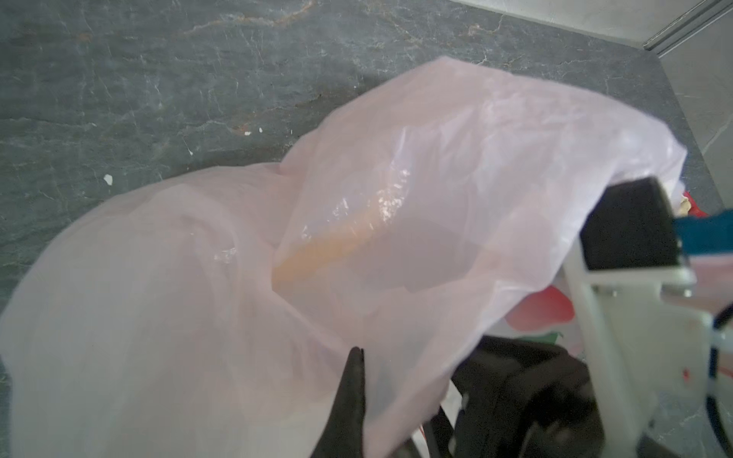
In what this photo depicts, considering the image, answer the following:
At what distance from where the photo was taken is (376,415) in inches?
2.89

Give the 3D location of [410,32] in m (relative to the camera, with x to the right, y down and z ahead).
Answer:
(0.067, -0.264, 0.394)

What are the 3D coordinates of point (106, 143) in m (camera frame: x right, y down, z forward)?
(-0.253, -0.066, 0.249)

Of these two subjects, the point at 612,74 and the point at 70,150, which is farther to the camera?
the point at 612,74

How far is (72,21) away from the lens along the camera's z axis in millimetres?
272

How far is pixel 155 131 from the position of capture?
10.36 inches

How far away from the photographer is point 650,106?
0.516 meters

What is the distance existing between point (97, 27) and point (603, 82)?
78.2 cm

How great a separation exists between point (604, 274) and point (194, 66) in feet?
1.274

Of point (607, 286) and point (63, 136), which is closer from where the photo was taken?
point (607, 286)

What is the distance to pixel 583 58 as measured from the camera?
1.636ft

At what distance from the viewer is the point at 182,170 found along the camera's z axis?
260mm

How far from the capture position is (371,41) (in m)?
0.369

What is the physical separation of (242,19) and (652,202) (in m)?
0.417

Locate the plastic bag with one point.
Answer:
(159, 277)

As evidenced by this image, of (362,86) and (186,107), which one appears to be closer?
(186,107)

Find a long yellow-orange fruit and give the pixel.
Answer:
(336, 245)

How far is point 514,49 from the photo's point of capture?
0.449m

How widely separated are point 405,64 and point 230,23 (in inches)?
9.20
